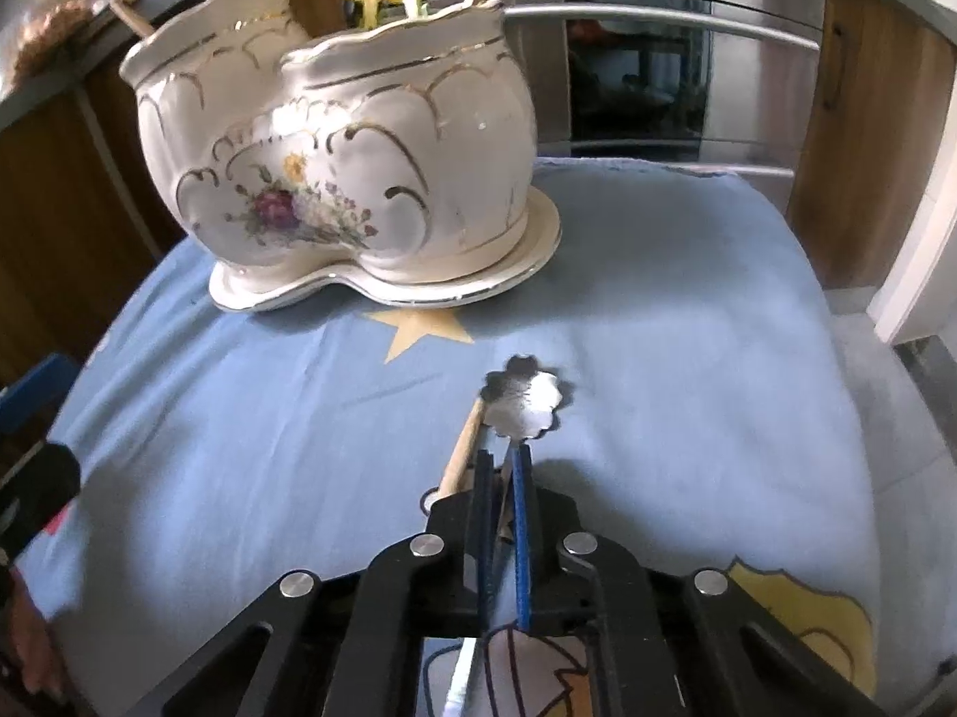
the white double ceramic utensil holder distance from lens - 11.2 cm
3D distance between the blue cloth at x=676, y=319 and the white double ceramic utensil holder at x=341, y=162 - 13.6 cm
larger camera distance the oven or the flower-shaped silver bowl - the oven
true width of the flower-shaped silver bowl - 3.0 cm
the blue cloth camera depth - 16.0 cm
